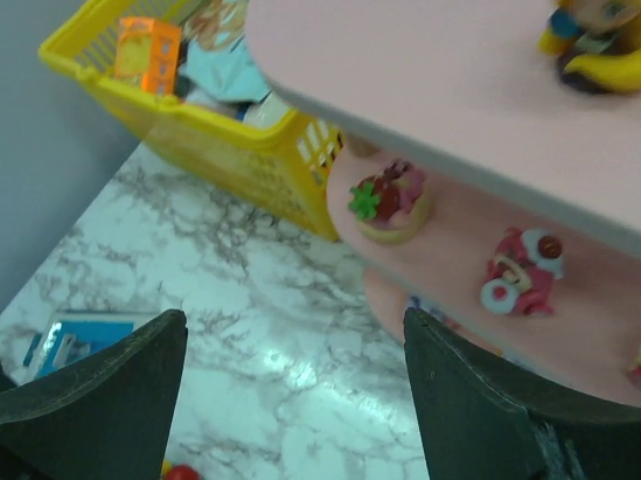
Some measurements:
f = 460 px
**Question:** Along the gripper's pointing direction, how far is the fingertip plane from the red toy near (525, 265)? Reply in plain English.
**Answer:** The remaining forward travel before the fingers are even with the red toy near (525, 265) is 0.080 m.

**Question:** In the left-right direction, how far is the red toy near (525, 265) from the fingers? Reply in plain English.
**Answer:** The left-right offset of the red toy near (525, 265) with respect to the end effector is 0.127 m to the right.

